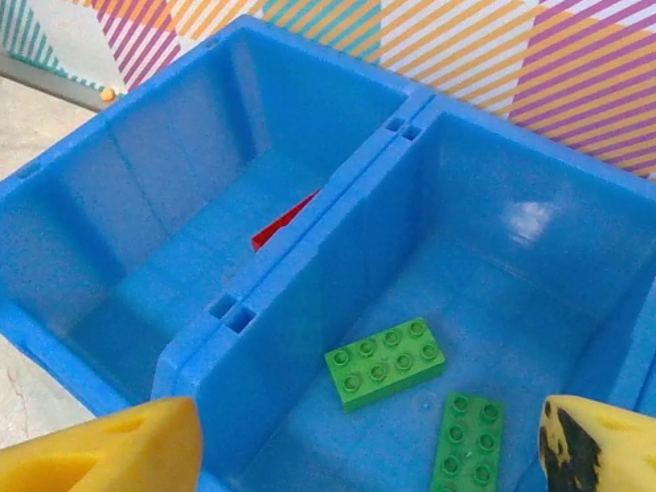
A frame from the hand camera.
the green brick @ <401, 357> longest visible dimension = 6 centimeters
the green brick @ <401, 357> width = 3 centimeters
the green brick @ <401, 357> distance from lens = 30 centimeters
